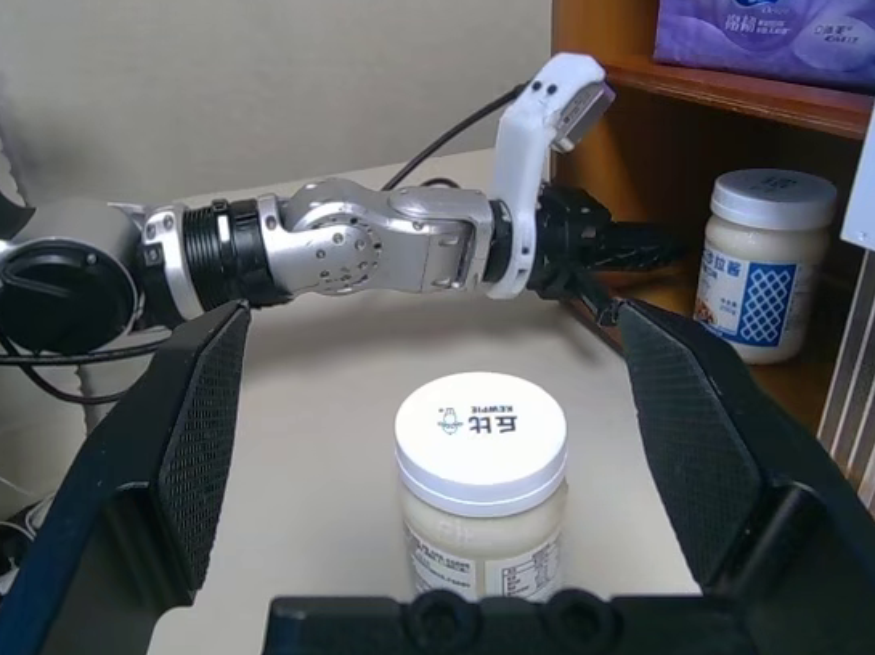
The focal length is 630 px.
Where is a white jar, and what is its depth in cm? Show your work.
Position in the image: (480, 437)
Edge pixels: (402, 486), (565, 486)
Span in pixels = 565 − 402 = 163 px
Physical span ≈ 5.4 cm
Distance = focal length × physical span ÷ span in pixels = 630 × 5.4 ÷ 163 = 20.9 cm
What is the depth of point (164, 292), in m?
0.312
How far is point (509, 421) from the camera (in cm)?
21.8
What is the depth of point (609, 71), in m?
0.380
